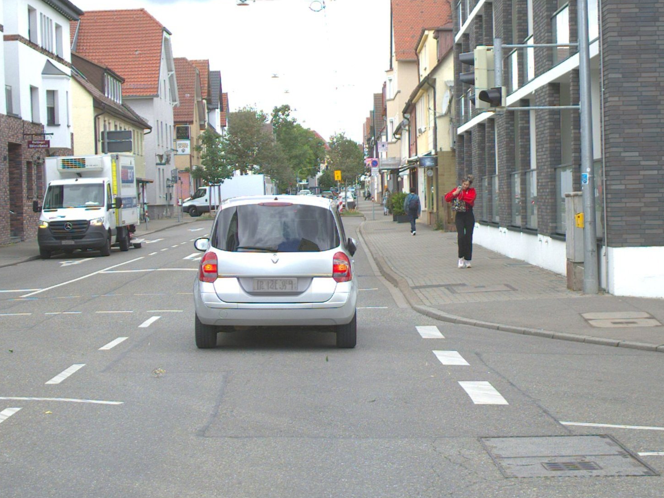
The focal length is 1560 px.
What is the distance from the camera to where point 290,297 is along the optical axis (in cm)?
1494

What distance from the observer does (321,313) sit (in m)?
15.0

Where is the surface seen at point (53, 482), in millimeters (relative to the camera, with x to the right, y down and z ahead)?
(-1497, 1250, 8389)

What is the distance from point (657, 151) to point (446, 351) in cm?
653

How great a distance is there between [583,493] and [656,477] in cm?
76

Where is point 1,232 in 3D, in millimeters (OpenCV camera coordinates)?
(-10282, -510, 48371)

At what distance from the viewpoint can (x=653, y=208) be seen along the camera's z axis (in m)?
21.0

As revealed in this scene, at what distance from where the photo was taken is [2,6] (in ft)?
163

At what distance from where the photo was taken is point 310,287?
15.0 m

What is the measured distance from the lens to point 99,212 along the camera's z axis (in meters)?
44.0

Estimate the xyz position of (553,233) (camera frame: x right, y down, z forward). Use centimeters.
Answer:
(412, -29, 2913)

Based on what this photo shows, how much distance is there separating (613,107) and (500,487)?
1700 cm

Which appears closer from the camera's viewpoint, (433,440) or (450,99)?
(433,440)

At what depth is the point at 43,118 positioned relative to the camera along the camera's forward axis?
56369 millimetres

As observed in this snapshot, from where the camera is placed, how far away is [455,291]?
77.0ft

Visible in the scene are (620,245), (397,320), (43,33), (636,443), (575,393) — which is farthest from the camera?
(43,33)

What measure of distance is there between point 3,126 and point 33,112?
5702 millimetres

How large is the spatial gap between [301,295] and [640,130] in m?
7.70

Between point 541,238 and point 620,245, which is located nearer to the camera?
point 620,245

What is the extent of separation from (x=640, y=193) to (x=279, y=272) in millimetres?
7668

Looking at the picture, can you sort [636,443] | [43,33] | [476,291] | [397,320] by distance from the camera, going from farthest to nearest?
[43,33], [476,291], [397,320], [636,443]

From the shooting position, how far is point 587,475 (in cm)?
853
